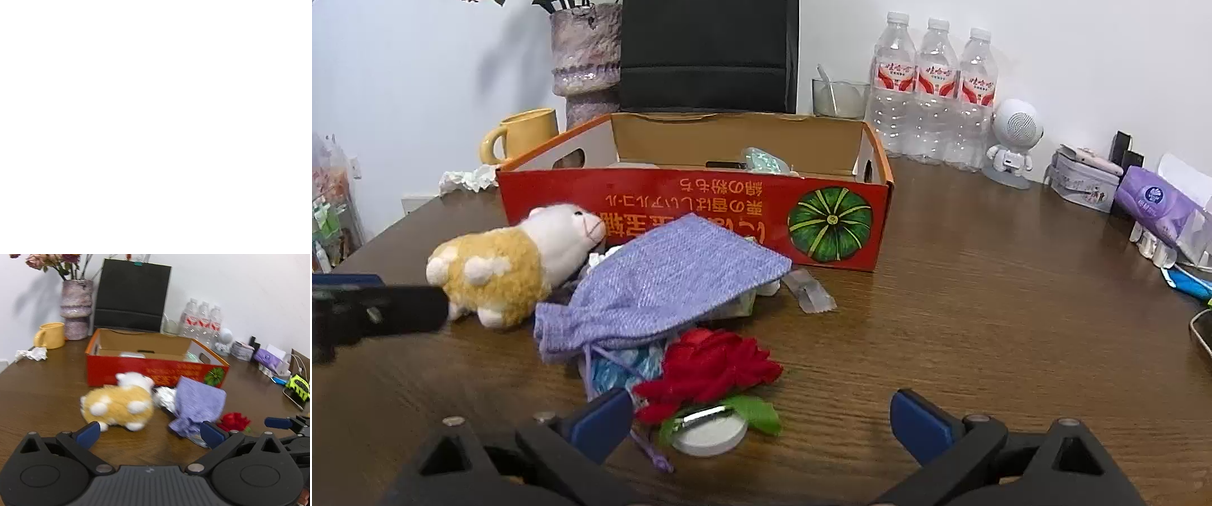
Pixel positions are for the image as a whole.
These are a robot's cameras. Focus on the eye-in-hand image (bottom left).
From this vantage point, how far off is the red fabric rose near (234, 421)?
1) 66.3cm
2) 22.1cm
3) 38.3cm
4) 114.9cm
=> 2
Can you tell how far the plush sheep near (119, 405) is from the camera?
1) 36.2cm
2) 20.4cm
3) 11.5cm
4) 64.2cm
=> 2
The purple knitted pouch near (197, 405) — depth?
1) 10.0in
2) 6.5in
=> 1
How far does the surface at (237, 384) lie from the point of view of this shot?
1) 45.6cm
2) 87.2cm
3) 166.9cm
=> 1
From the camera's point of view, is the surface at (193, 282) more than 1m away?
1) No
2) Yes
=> 1
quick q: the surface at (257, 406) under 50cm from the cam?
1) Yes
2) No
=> 1
